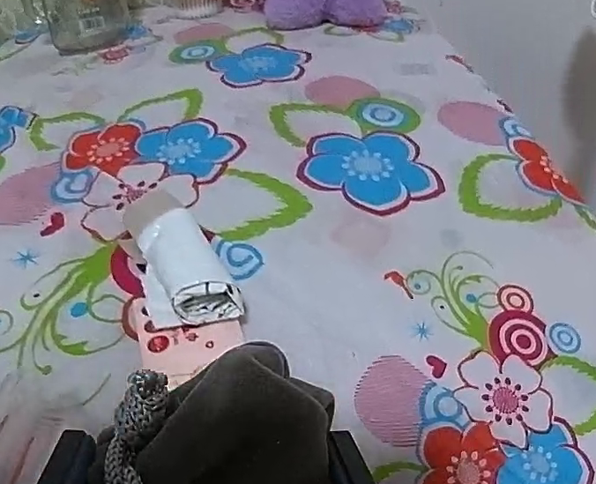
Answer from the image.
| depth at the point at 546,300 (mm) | 228 |
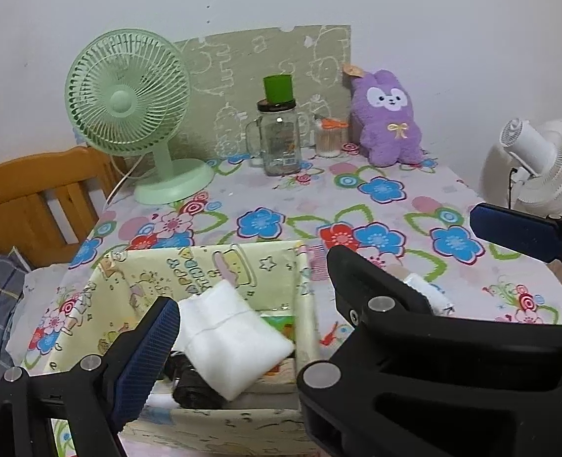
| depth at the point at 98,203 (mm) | 714 |
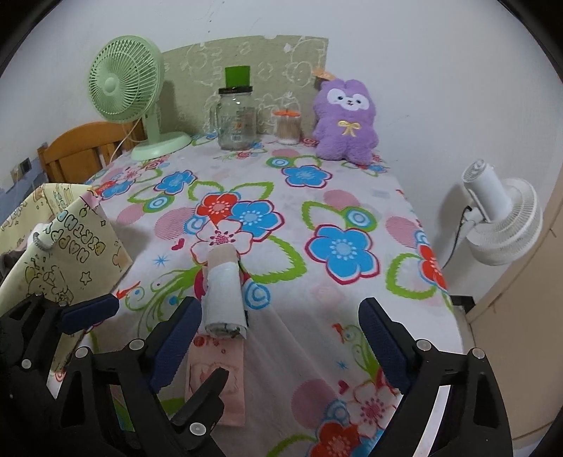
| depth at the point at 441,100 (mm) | 360 |
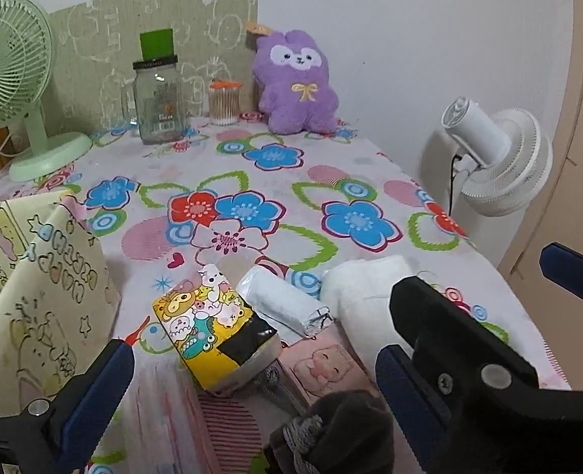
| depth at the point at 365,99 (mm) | 649 |
